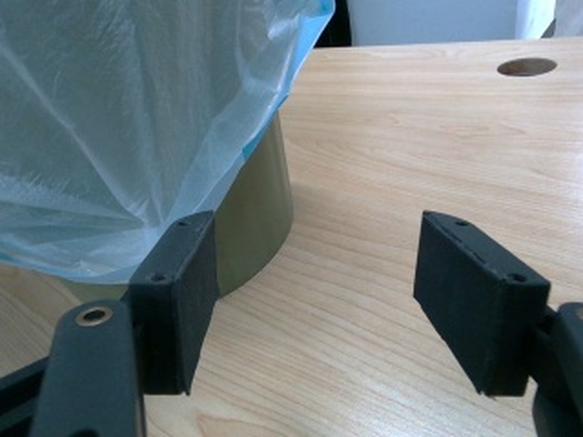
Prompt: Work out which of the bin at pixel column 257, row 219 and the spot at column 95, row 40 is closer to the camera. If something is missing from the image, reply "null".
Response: spot at column 95, row 40

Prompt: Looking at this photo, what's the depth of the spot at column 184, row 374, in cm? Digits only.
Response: 7.9

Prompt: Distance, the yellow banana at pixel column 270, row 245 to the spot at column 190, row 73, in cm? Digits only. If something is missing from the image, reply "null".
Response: null

